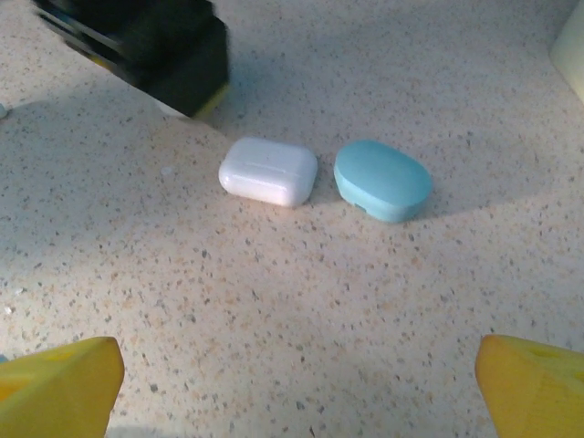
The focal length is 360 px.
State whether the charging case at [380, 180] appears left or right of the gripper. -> The charging case at [380, 180]? right.
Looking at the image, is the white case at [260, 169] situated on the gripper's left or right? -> Left, that's it.
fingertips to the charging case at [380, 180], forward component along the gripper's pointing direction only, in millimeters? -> Roughly 128 millimeters ahead of the tips.
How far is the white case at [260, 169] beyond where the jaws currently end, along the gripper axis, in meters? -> It's 0.14 meters.
